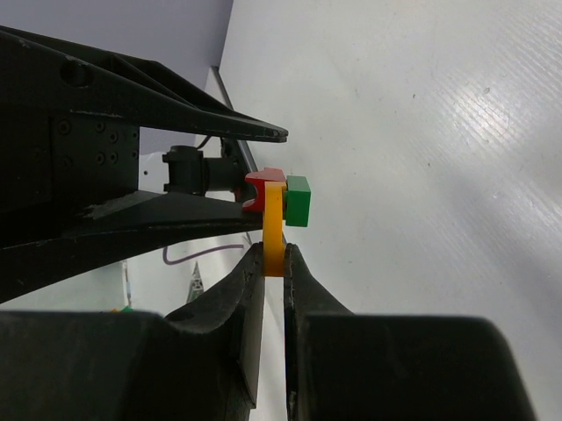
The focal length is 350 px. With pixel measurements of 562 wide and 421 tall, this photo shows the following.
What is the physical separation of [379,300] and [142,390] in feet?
1.075

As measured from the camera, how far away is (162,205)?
158 millimetres

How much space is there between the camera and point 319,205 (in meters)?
0.422

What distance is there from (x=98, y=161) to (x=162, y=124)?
5.1cm

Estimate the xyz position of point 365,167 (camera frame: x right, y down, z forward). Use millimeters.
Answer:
(77, -41, 342)

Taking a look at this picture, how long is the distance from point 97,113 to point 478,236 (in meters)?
0.239

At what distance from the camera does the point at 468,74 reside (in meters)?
0.239

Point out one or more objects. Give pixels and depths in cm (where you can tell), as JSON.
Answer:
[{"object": "orange-yellow arch lego", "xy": [274, 230], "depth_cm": 13.6}, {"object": "green lego", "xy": [299, 200], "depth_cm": 15.3}, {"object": "red lego", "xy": [262, 181]}]

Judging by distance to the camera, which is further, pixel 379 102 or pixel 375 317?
pixel 379 102

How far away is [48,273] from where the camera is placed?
12.0 centimetres

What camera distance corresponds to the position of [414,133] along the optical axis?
0.935 feet

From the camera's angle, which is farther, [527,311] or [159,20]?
[159,20]

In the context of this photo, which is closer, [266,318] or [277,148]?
[266,318]

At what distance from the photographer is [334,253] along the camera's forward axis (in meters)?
0.399

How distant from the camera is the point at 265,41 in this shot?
0.531 meters

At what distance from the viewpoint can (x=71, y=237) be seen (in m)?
0.121

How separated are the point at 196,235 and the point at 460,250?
19.9cm

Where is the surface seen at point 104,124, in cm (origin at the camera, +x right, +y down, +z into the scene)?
(-8.2, -3.8, 15.3)
